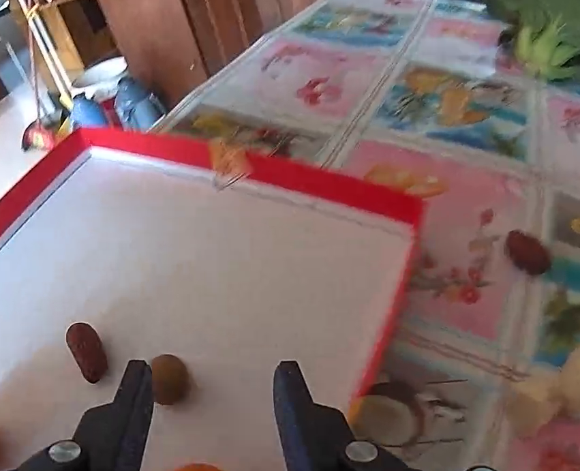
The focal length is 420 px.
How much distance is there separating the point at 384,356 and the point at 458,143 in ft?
0.576

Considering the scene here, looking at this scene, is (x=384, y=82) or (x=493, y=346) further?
(x=384, y=82)

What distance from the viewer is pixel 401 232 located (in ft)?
0.735

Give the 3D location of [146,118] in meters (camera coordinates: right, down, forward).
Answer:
(-0.542, -0.465, 1.526)

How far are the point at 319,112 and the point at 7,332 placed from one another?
0.276 metres

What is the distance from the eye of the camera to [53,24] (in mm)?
1572

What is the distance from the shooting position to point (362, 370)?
17.4 centimetres

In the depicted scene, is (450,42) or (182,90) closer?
(450,42)

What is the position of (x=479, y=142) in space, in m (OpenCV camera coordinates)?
(0.141, -0.069, 0.282)

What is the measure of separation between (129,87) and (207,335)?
1.527 metres

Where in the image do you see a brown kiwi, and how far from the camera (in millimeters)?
(170,379), 166 millimeters

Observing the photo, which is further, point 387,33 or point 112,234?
point 387,33

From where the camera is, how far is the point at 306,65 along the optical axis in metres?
0.388

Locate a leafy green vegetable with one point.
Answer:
(552, 28)

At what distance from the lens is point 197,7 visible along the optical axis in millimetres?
1266

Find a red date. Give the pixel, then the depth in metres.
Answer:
(86, 352), 0.173 metres

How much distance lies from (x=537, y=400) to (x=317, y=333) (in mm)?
105

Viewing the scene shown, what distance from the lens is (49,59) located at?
1685mm

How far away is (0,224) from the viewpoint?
0.243m

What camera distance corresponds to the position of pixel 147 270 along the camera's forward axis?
22.2 cm
